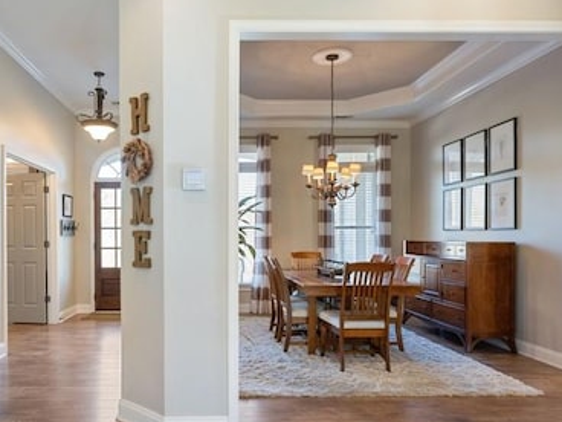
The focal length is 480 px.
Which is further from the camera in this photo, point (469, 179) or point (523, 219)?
point (469, 179)

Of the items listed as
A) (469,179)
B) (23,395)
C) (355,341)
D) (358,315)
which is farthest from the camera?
(469,179)

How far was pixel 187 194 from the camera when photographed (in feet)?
8.69

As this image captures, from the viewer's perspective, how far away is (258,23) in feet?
8.92

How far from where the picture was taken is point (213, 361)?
104 inches

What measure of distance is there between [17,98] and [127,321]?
10.8 feet

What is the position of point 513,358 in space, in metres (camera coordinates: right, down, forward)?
(2.11, 1.38, 4.82)

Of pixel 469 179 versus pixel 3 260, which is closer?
pixel 3 260

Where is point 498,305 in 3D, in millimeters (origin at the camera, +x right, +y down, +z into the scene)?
(2079, 929, 5078)

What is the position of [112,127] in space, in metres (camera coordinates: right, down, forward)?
(-1.84, -0.90, 5.05)

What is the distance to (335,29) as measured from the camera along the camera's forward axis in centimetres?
279

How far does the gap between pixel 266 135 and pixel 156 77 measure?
4.48 meters

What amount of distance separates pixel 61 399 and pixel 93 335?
2.25 metres

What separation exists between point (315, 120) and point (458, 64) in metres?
2.27

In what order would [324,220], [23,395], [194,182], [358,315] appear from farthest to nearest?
[324,220] → [358,315] → [23,395] → [194,182]

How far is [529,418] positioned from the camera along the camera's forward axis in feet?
10.6

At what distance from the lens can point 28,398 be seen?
3.15m

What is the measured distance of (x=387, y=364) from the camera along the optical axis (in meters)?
4.12

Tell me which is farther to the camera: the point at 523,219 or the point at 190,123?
the point at 523,219

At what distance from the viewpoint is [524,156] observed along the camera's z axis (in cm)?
508

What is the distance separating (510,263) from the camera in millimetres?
5103

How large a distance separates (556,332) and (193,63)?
3.95m

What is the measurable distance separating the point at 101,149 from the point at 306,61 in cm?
346
